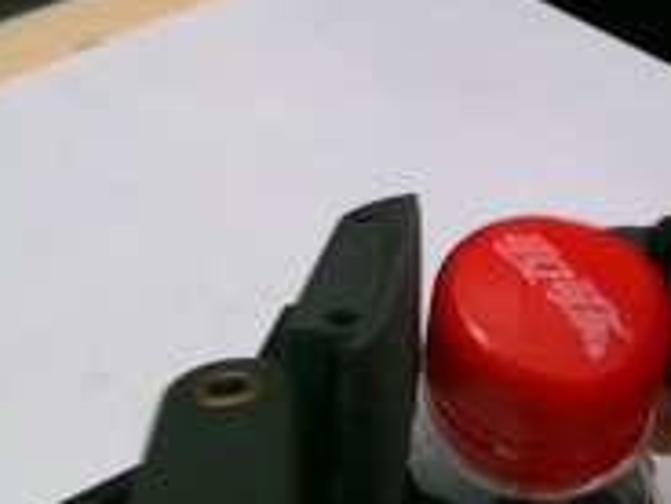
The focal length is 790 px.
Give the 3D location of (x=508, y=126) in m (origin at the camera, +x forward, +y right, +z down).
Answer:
(0.454, 0.101, -0.074)

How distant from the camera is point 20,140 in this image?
45.6 cm

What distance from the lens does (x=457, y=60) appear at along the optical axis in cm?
50.2

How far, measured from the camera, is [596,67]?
49.3cm

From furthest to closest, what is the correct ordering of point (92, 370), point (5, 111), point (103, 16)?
point (103, 16), point (5, 111), point (92, 370)

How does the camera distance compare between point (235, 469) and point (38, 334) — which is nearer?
point (235, 469)

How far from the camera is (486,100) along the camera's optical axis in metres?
0.47

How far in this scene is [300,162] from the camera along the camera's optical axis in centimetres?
43.8

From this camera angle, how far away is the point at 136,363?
0.35m

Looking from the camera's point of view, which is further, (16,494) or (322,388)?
(16,494)

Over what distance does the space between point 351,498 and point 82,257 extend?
33.6 centimetres

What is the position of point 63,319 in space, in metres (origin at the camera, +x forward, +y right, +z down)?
(0.372, -0.113, 0.029)

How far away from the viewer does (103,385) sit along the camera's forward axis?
0.35 m

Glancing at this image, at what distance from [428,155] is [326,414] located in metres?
0.37

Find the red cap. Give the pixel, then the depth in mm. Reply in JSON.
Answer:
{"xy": [548, 341], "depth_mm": 87}

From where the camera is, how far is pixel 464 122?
45.9cm

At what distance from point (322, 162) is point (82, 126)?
132 mm

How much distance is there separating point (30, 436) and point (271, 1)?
33.2cm
